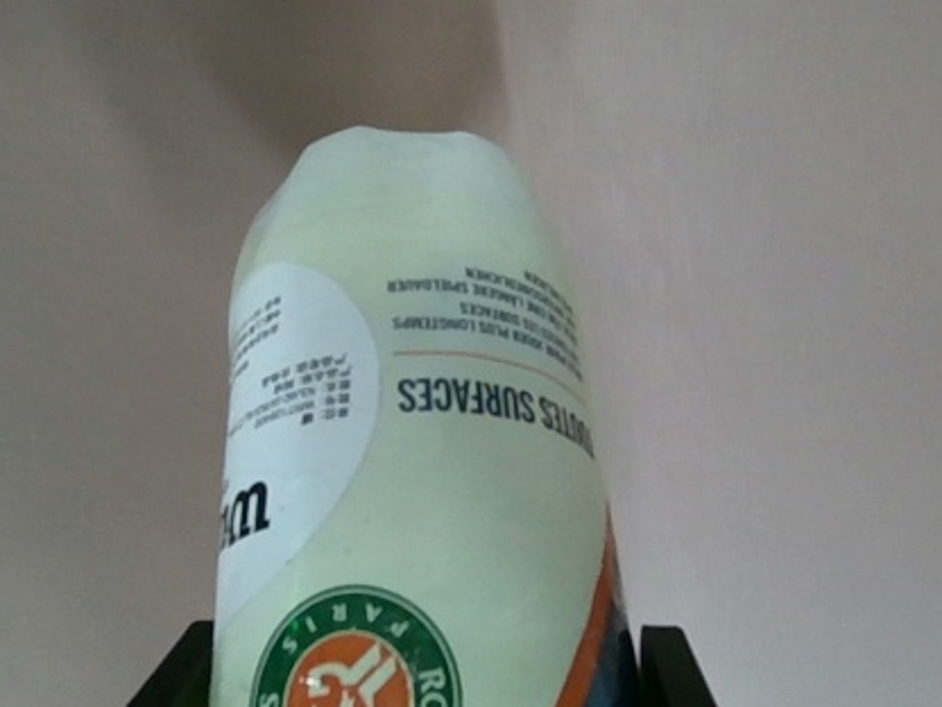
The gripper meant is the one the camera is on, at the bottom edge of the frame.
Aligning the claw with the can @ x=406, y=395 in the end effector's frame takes 0.2 cm to the left and 6.0 cm up.
